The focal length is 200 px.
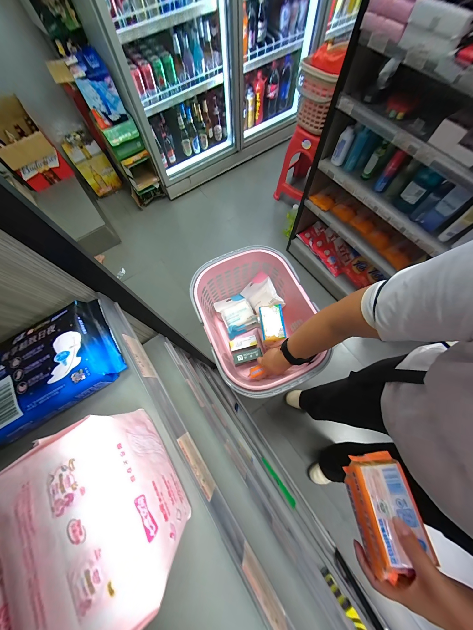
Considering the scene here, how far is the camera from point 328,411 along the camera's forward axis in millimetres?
833

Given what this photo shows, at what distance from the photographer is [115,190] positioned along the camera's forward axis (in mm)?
1724

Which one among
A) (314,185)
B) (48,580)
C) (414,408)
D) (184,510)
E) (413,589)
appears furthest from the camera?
(314,185)

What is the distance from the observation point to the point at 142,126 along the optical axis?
4.062 ft

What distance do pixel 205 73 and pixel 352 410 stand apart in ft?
6.716

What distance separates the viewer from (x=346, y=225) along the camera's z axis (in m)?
0.994

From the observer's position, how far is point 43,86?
1276mm

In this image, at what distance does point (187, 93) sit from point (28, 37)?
2.778 feet

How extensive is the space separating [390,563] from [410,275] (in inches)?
14.08

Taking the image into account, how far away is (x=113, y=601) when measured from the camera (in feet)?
0.323

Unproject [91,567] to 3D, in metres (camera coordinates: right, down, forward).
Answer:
(-0.073, 0.127, 0.102)

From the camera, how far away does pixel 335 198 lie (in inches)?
42.07

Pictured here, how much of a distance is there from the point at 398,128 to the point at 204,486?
3.421ft

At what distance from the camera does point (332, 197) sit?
1.075m

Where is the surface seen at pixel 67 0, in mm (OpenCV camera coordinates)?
(-830, -1547, 1000)

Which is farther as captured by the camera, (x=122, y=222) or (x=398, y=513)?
(x=122, y=222)

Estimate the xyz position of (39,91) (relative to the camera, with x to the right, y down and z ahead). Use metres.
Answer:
(-1.248, -1.418, 1.288)

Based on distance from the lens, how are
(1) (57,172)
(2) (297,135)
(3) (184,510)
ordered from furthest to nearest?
(1) (57,172), (2) (297,135), (3) (184,510)

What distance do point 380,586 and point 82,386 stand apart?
1.468 ft

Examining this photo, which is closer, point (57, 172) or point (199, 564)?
point (199, 564)

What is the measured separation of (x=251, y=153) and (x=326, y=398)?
2110 millimetres

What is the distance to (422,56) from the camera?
518mm
